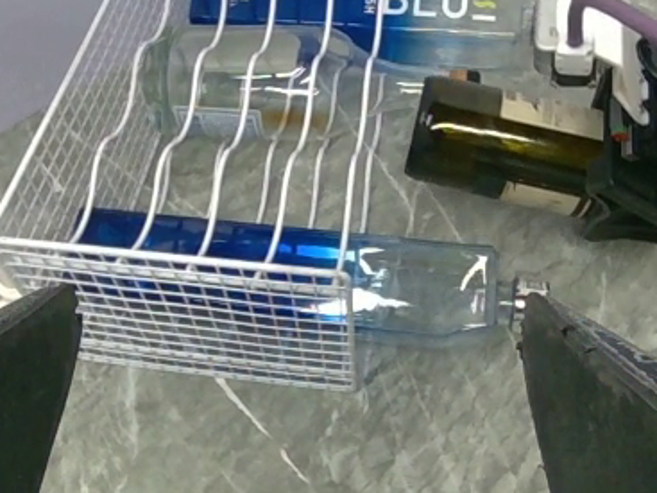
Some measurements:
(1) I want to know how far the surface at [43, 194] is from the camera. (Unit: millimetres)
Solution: 470 mm
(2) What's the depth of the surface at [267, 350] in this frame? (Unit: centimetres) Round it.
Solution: 48 cm
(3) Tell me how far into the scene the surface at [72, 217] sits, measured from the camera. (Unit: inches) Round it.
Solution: 20 in
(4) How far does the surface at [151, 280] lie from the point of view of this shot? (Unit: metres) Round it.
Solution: 0.42 m
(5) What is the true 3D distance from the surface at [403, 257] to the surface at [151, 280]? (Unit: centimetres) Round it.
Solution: 16 cm
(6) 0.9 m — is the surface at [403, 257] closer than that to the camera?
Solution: yes
